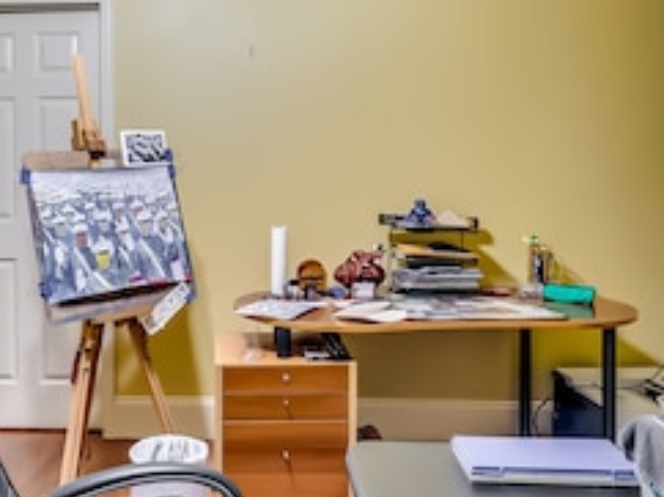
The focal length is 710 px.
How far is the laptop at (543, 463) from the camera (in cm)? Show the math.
Endpoints: (454, 459), (631, 462)
Actual size ≈ 30.8 cm
Size in pixels = √((631 - 454)² + (462 - 459)²) = 177 px
Depth = focal length · actual size / size in pixels = 710 · 30.8 / 177 = 123.5 cm
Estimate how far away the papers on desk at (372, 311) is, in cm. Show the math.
Endpoints: (333, 311), (409, 311)
Actual size ≈ 27.7 cm
Size in pixels = 409 - 333 = 76 px
Depth = focal length · actual size / size in pixels = 710 · 27.7 / 76 = 258.8 cm
